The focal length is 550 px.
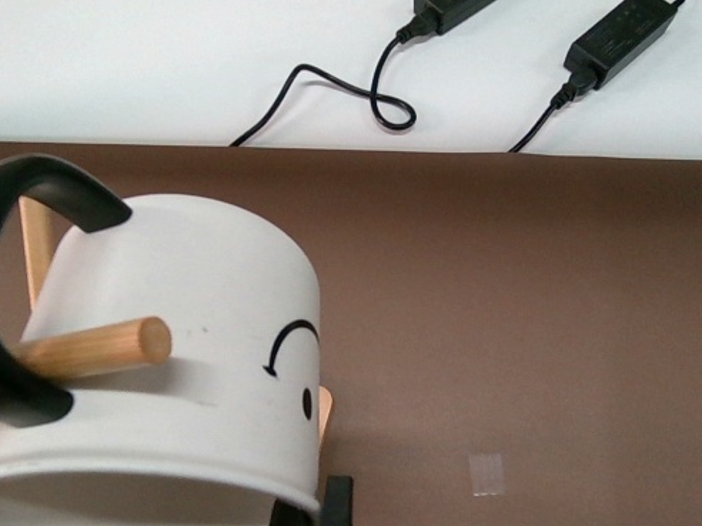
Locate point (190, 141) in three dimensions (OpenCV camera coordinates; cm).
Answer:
(-15.6, -11.7, 54.7)

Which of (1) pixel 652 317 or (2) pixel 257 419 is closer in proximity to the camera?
(2) pixel 257 419

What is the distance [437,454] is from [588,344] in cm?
15.2

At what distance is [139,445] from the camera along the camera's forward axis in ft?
0.401

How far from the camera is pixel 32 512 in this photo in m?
0.157

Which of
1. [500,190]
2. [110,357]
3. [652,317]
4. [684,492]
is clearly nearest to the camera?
[110,357]

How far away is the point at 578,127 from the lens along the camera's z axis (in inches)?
21.20

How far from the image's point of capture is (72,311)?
0.461 ft

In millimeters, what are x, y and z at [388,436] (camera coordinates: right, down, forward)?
(29, 134, 417)

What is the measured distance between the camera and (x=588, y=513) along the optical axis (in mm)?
387

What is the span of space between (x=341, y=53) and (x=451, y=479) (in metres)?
0.425

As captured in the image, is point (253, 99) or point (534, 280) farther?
point (253, 99)

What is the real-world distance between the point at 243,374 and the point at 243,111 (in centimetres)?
45.8

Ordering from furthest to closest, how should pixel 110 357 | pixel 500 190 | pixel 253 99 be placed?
pixel 253 99, pixel 500 190, pixel 110 357

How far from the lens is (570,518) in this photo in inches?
15.22

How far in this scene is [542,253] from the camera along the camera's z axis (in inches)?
18.65

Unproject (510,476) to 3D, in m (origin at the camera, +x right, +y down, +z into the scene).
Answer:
(0.119, 0.159, 0.400)

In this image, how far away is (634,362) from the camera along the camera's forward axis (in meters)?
0.431

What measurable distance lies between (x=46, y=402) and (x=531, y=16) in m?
0.611

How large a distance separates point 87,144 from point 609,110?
509 mm

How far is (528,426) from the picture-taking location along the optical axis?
415 millimetres

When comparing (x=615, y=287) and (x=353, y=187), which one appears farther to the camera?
(x=353, y=187)

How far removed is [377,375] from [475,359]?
0.080m
